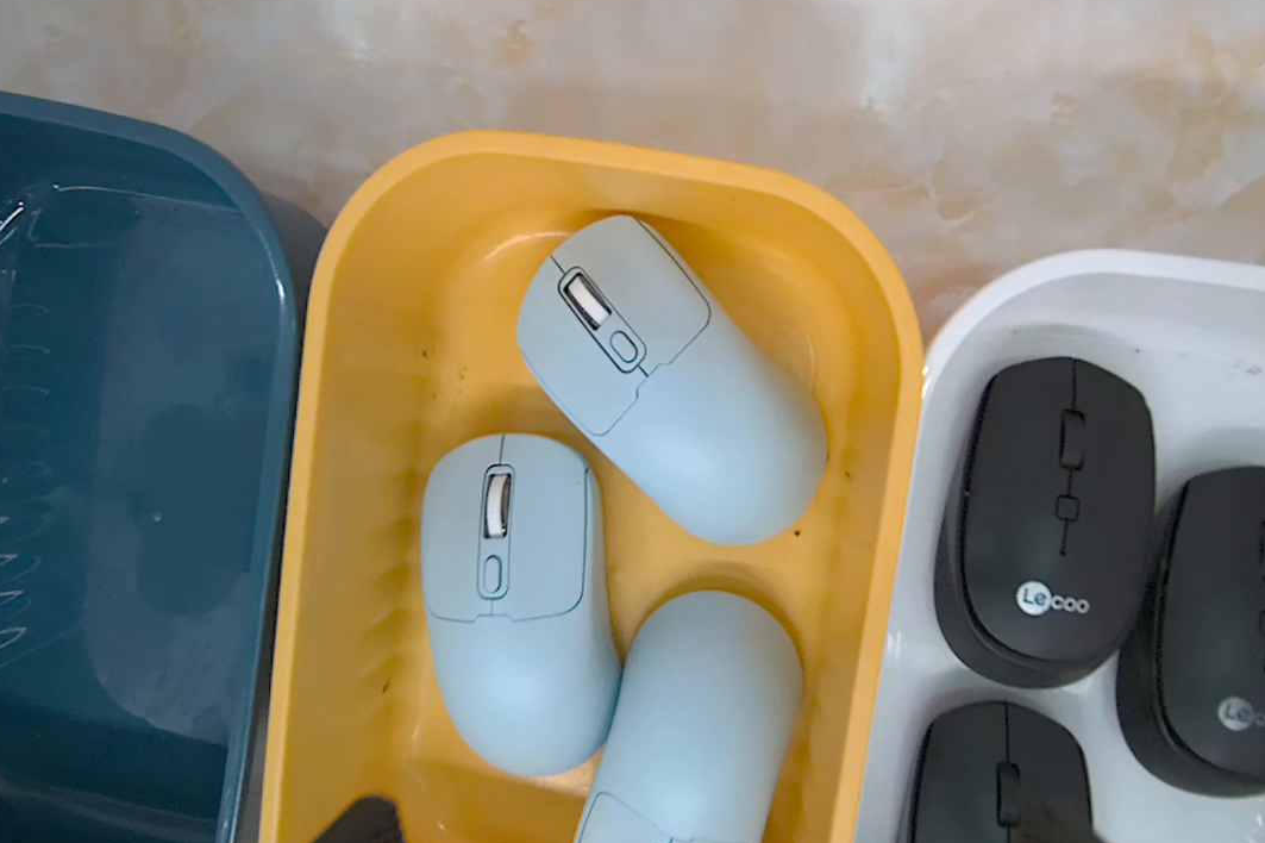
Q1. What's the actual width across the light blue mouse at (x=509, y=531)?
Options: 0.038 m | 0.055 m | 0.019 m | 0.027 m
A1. 0.055 m

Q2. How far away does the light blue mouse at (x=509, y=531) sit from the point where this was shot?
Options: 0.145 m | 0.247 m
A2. 0.247 m

